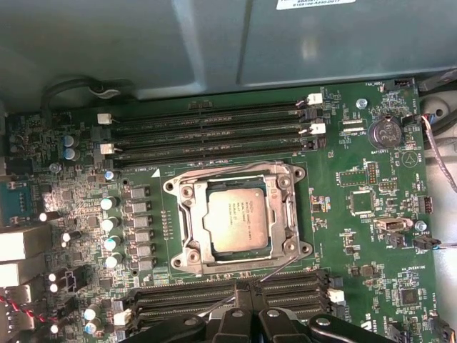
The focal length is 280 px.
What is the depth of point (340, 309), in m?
0.19
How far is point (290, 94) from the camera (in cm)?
20.6
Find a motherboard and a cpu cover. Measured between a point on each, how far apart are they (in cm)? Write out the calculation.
Motherboard: at (357, 215), depth ≈ 20.8 cm
Cpu cover: at (285, 215), depth ≈ 20.2 cm
Offset across the image ≈ 5.4 cm
Depth offset = 20.8 − 20.2 = 0.6 cm
Distance = √(offset across the image² + depth offset²) = √(5.4² + 0.6²) = 5.4 cm
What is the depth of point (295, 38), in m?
0.14
